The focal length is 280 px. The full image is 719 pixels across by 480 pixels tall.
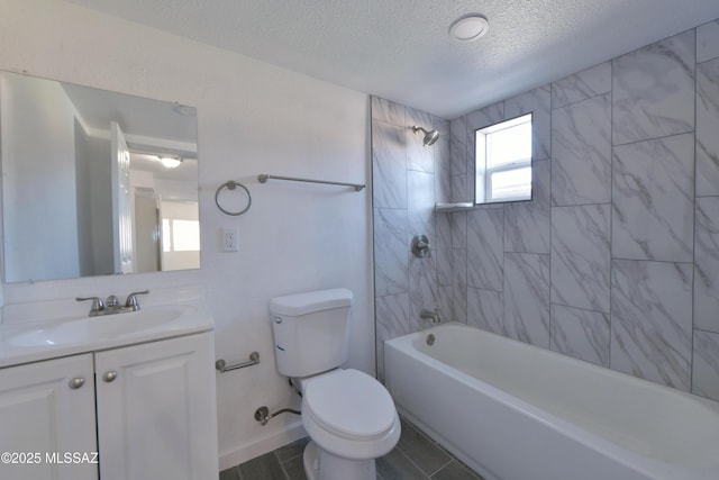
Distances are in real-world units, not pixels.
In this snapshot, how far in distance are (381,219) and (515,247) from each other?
3.16 ft

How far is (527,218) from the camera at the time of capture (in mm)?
1929

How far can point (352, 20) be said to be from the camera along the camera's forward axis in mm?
1267

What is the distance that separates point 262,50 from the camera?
1.47 meters

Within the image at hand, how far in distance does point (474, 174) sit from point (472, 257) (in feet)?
2.16

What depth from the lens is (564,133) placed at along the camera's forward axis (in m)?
1.73

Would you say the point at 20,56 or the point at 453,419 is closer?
the point at 20,56

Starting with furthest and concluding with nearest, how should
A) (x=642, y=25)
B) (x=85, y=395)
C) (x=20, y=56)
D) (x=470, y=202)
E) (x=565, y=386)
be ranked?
(x=470, y=202), (x=565, y=386), (x=642, y=25), (x=20, y=56), (x=85, y=395)

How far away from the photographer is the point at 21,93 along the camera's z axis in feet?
3.66

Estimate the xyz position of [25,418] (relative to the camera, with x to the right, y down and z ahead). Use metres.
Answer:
(-0.96, 0.51, 0.82)

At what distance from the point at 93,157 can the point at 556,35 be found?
221cm

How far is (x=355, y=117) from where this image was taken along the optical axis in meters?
1.93

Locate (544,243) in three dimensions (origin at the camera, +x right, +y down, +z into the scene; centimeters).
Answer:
(120, 2, 185)

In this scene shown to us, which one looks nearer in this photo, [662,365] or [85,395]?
[85,395]

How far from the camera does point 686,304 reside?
4.47 ft

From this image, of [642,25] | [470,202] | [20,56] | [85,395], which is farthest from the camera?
[470,202]

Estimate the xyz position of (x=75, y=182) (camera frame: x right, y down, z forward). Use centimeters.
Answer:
(-121, -25, 121)

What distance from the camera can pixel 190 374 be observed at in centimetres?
104

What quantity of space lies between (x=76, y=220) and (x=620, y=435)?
283cm

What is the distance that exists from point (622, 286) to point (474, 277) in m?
0.89

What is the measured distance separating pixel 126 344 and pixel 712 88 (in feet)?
8.52

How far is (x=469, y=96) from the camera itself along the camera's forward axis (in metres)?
1.98
